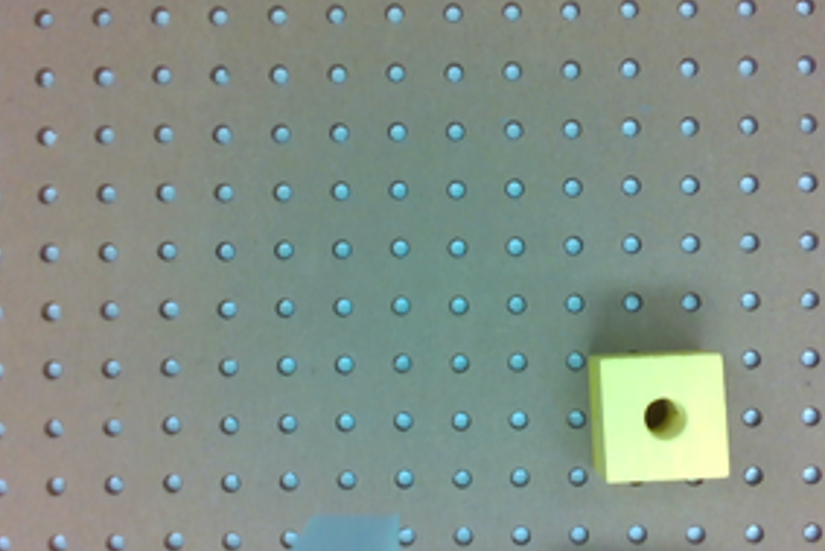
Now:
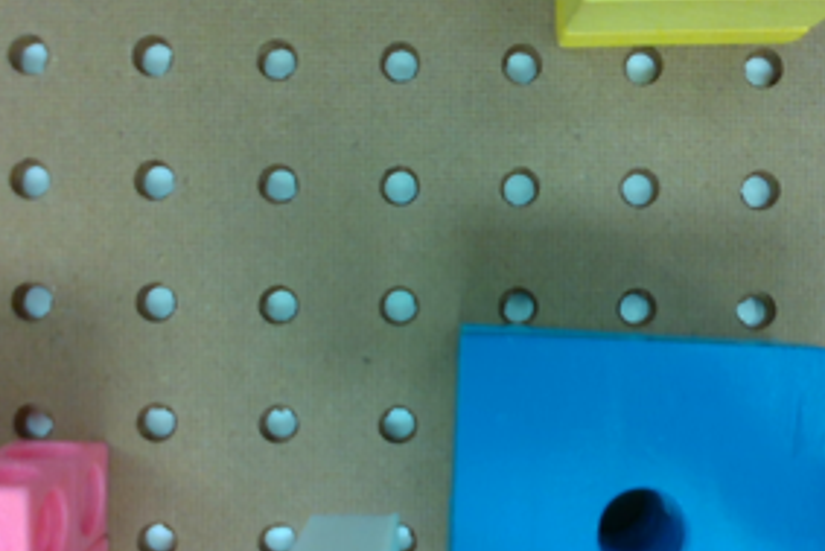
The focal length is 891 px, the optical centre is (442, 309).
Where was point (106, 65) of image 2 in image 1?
[382, 484]
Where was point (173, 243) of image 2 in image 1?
out of view
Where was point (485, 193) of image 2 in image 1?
[562, 538]
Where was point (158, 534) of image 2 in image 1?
out of view
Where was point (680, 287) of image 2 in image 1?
out of view
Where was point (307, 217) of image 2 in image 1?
out of view
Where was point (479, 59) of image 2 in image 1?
[557, 475]
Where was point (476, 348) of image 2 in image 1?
out of view
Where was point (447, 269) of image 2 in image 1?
out of view
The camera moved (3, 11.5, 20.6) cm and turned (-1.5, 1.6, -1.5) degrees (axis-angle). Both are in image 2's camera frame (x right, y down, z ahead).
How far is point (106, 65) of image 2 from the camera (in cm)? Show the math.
Match in image 1: (382, 484)
Lens distortion: small
With the camera's turn undone = (382, 484) rotated by (1.5, -1.6, 1.5) degrees = (353, 458)
Shift in y = 458 - 65 = 393 px
Pixels from centre = 458 - 309 = 149 px
Depth = (focal length * move down - pixels from centre * move ahead) / shift = (891 * 11.5 - 149 * 20.6) / 393 = (10246.5 - 3069.4) / 393 = 7177.1 / 393 = 18.3 cm
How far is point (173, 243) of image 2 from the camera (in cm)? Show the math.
Match in image 1: out of view, so can't triangulate
Depth: about 18.7 cm
